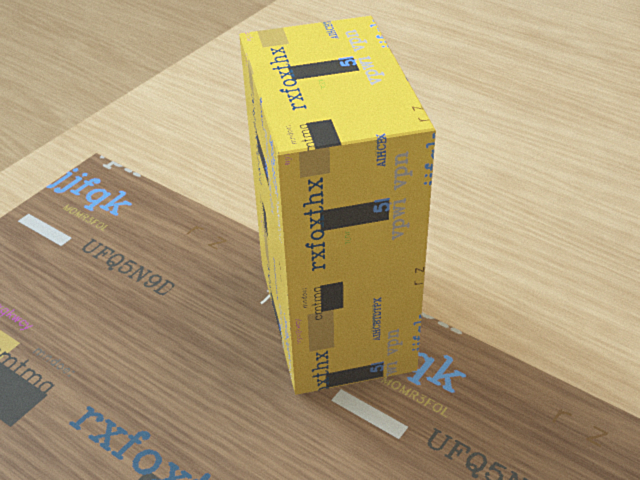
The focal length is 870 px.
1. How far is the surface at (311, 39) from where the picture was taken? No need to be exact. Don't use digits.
Thirty-nine centimetres.
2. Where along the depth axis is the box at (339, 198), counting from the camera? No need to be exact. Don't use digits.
Thirty-five centimetres.
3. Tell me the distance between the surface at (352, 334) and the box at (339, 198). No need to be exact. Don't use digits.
Eight centimetres.
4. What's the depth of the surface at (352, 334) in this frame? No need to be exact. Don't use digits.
Forty centimetres.
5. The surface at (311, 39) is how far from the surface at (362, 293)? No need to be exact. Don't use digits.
Twelve centimetres.
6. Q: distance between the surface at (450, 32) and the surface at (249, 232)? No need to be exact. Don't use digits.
Twenty-seven centimetres.
